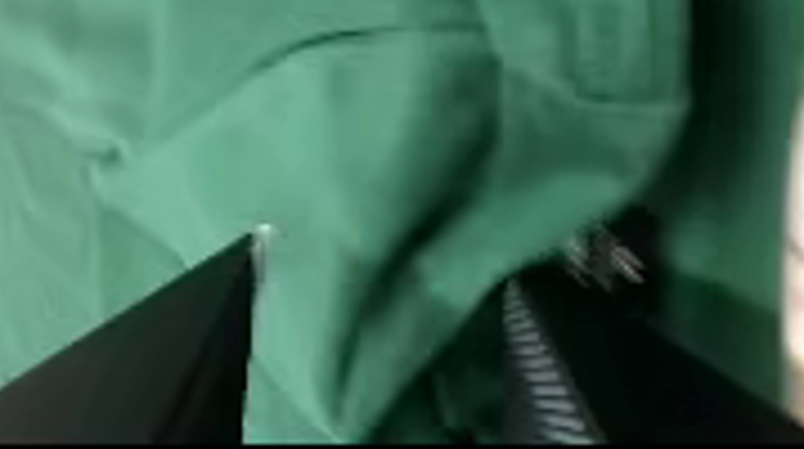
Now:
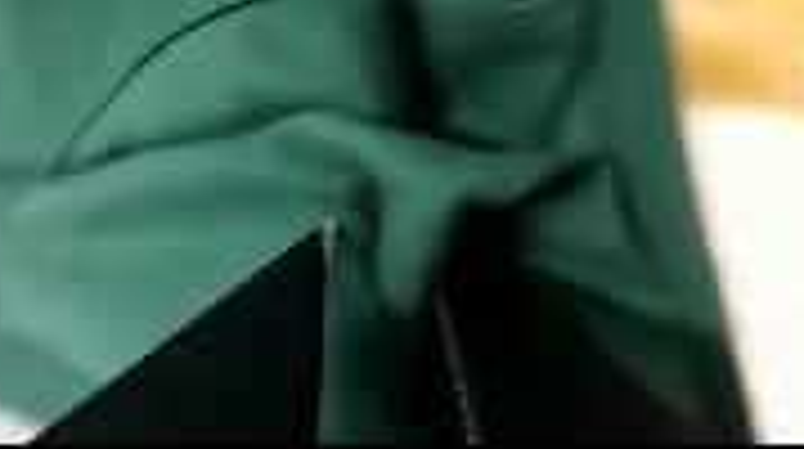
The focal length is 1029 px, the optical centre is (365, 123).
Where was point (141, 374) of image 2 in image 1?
on the gripper
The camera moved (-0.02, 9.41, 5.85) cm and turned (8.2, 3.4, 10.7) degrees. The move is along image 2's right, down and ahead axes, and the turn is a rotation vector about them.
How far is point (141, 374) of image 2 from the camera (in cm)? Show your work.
Same point in image 1: it moves with the camera, so can't triangulate
Estimated depth ≈ 13.5 cm
